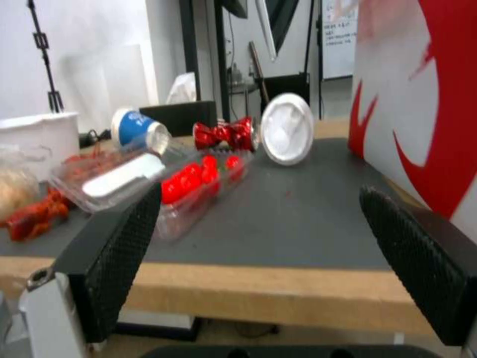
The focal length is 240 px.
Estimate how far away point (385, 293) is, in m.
0.156
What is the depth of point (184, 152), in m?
0.420
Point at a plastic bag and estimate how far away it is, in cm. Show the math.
Position in the image: (183, 90)
Endpoints: (170, 88), (195, 87)
Size in pixels = √((195 - 170)² + (88 - 87)²) = 25 px
True size ≈ 8.4 cm
Depth = focal length × true size / size in pixels = 240 × 8.4 / 25 = 80.6 cm
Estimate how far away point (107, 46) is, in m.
0.852
